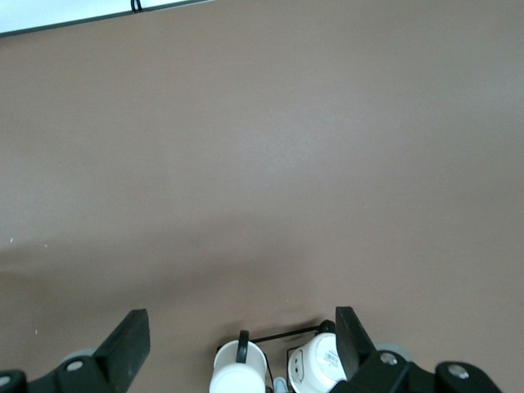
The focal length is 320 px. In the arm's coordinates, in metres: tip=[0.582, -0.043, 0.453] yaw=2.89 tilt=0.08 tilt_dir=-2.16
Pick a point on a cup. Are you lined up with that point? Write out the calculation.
Cup: at (241, 364)
Going straight down, the gripper lands at: (250, 218)
Error right in the image ~ -0.016 m
Error up in the image ~ -0.221 m
Image right, in the arm's axes = (cos(yaw), sin(yaw)) = (cos(2.89), sin(2.89)) = (-0.969, 0.249)
Image up, in the arm's axes = (-sin(yaw), cos(yaw)) = (-0.249, -0.969)
Move = error right * image right + error up * image up = -0.016 * (-0.969, 0.249) + (-0.221) * (-0.249, -0.969) = (0.071, 0.210) m
New position = tip + move = (0.582, -0.043) + (0.071, 0.210) = (0.653, 0.167) m
Distance to move = sqrt(0.071**2 + 0.210**2) = 0.222 m
Lined up (within 0.02 m)? 0.222 >= 0.02, so no
